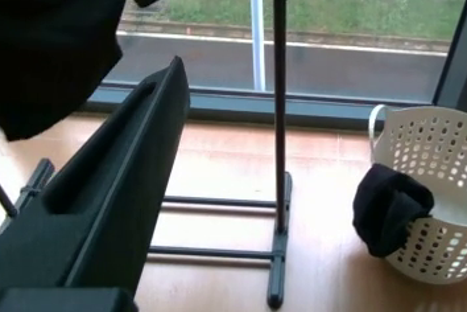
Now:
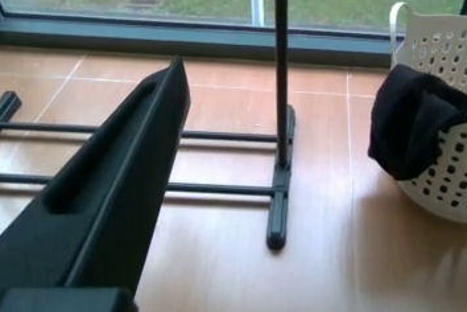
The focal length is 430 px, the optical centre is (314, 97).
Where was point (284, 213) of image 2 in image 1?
[282, 275]
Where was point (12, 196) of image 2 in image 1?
hidden
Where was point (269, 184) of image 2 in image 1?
[269, 249]
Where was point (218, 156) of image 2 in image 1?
[226, 221]
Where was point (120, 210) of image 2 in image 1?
on the gripper
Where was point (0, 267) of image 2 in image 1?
on the gripper
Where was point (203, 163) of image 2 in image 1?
[214, 227]
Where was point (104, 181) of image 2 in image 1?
on the gripper
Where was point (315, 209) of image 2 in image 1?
[308, 270]
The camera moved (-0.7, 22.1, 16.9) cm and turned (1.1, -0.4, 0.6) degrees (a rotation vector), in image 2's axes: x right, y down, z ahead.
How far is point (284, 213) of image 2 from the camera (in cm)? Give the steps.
Match in image 1: (282, 275)
Lens distortion: small
Without the rotation = (282, 275) rotated by (-1.1, 0.4, -0.6) degrees = (287, 285)
Disparity in y = 285 - 213 = 72 px
Pixels from centre = 285 - 97 = 188 px
Depth = (focal length · move down - pixels from centre · move ahead) / disparity = (430 · 22.1 - 188 · 16.9) / 72 = (9503 - 3177.2) / 72 = 6325.8 / 72 = 87.9 cm
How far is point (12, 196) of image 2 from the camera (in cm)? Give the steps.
Match in image 1: hidden, so can't triangulate
Depth by eye ≈ 85.7 cm
